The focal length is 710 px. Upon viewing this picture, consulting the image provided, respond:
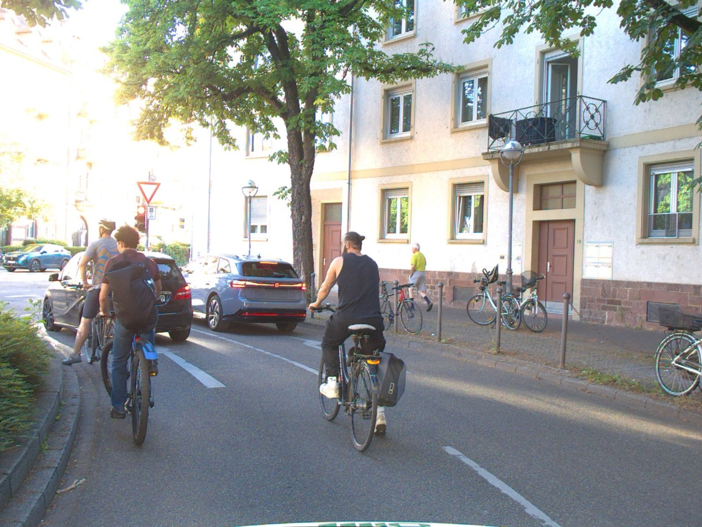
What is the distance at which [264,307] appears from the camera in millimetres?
13819

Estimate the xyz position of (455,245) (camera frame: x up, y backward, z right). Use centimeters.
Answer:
(50, -2040, 299)

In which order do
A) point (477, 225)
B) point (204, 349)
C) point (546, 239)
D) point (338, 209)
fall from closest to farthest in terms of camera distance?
1. point (204, 349)
2. point (546, 239)
3. point (477, 225)
4. point (338, 209)

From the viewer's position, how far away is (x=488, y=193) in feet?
63.7

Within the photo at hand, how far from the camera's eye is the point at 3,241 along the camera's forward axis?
181 feet

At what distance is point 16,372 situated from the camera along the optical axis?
5294mm

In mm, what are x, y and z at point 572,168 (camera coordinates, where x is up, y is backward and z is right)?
(2175, -17104, 5310)

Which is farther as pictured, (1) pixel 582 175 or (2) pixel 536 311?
(1) pixel 582 175

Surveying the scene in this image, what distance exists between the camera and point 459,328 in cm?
1509

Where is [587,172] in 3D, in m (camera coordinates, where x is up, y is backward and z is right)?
(1.95, -16.05, 5.32)

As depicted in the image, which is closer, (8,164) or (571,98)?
(571,98)

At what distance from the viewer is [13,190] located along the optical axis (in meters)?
47.5

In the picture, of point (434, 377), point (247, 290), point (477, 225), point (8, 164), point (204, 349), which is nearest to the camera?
point (434, 377)

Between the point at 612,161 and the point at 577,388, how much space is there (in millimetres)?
8531

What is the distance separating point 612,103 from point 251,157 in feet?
47.9

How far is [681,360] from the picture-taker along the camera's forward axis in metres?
8.30

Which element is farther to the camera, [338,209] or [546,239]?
[338,209]

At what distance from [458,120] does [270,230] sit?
29.4 feet

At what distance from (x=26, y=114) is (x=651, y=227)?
175 ft

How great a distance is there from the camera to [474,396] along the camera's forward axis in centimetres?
827

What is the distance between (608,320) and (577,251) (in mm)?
1799

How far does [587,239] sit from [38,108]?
5119cm

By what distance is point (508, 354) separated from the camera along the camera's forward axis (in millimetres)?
11481
